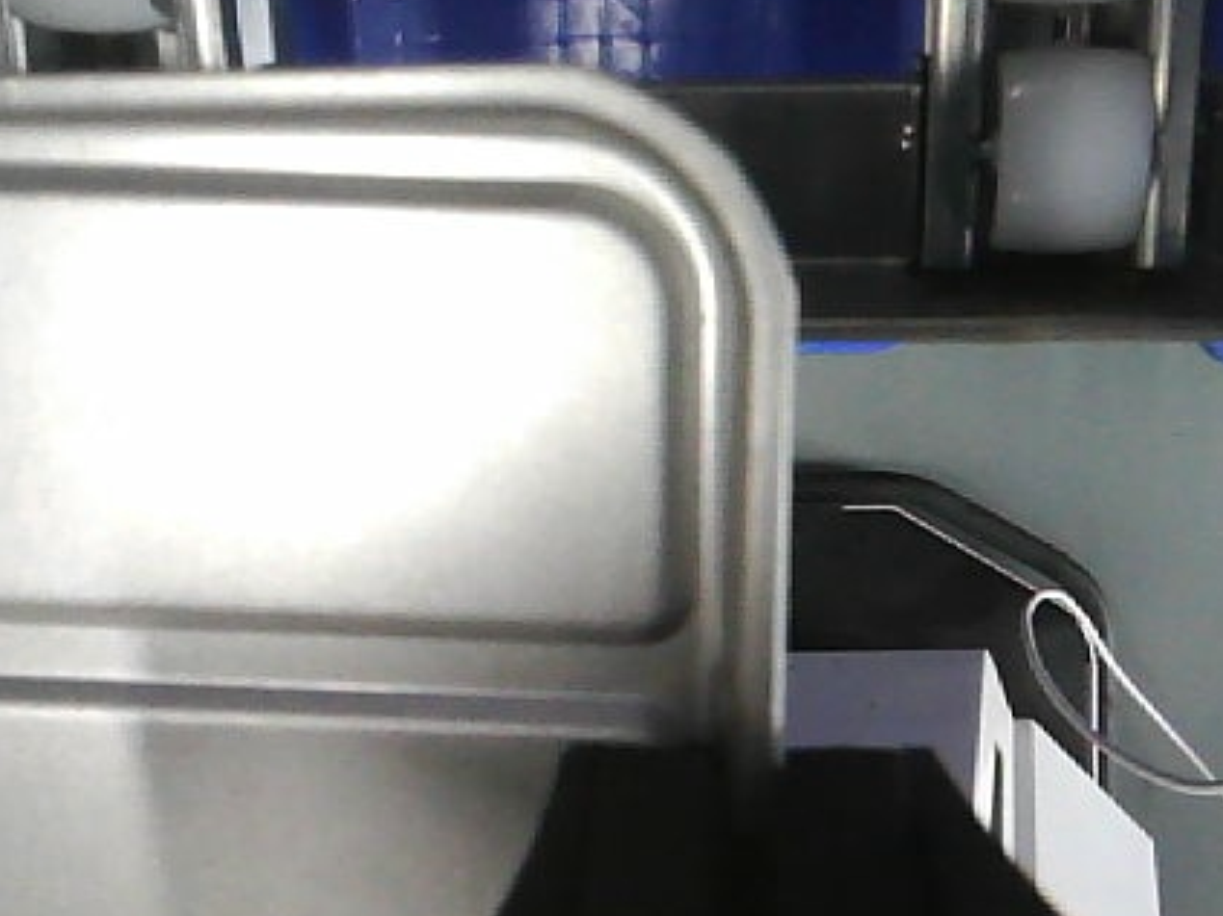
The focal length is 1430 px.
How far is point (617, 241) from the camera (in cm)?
11.8
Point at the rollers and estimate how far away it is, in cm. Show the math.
Pixel: (1079, 105)
Edge pixels: (993, 148), (1152, 148)
Apparent span = 1152 − 993 = 159 px
Physical span ≈ 2.4 cm
Distance = focal length × physical span ÷ apparent span = 1430 × 2.4 ÷ 159 = 21.6 cm
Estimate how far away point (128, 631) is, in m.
0.128
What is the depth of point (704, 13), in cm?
71.7
